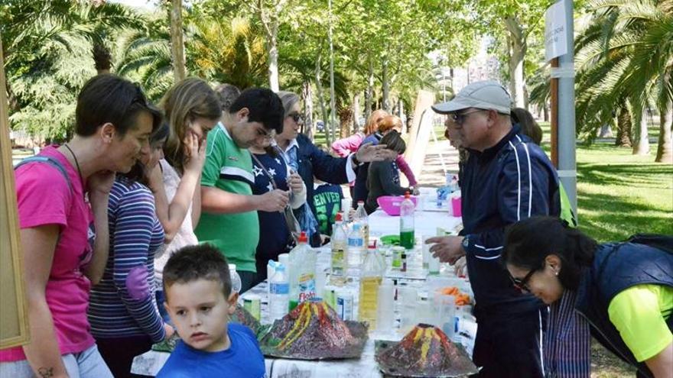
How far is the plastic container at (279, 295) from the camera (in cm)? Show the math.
Endpoints: (278, 261), (279, 319)
Physical size ≈ 26.0 cm
Size in pixels = √((279 − 278)² + (319 − 261)²) = 58 px
Focal length ≈ 720 px
Distance = focal length × physical size / size in pixels = 720 × 26.0 / 58 = 322.8 cm
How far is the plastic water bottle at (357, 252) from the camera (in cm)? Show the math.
Endpoints: (357, 221), (354, 277)
Physical size ≈ 33.7 cm
Size in pixels = √((357 − 354)² + (277 − 221)²) = 56 px
Distance = focal length × physical size / size in pixels = 720 × 33.7 / 56 = 433.3 cm
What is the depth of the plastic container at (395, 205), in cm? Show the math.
Endpoints: (378, 205), (417, 204)
Physical size ≈ 36.3 cm
Size in pixels = √((417 − 378)² + (205 − 204)²) = 39 px
Distance = focal length × physical size / size in pixels = 720 × 36.3 / 39 = 670.2 cm
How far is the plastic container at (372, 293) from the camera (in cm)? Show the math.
Endpoints: (377, 248), (368, 327)
Physical size ≈ 36.6 cm
Size in pixels = √((377 − 368)² + (327 − 248)²) = 80 px
Distance = focal length × physical size / size in pixels = 720 × 36.6 / 80 = 329.4 cm
